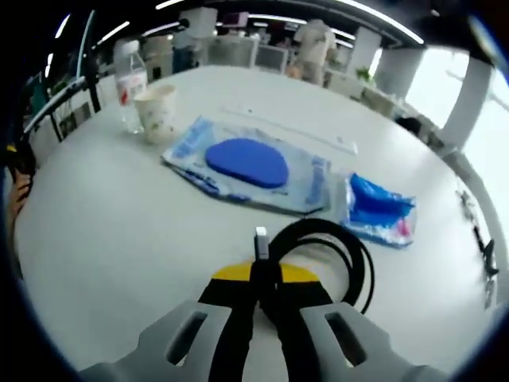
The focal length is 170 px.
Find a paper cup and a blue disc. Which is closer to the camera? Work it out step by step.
Paper cup: pixel (156, 107), depth ≈ 17.3 cm
Blue disc: pixel (250, 161), depth ≈ 20.6 cm
Comparison: 17.3 < 20.6
Closer: paper cup
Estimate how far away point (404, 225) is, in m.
0.176
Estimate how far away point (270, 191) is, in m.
0.189
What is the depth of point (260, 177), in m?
0.193
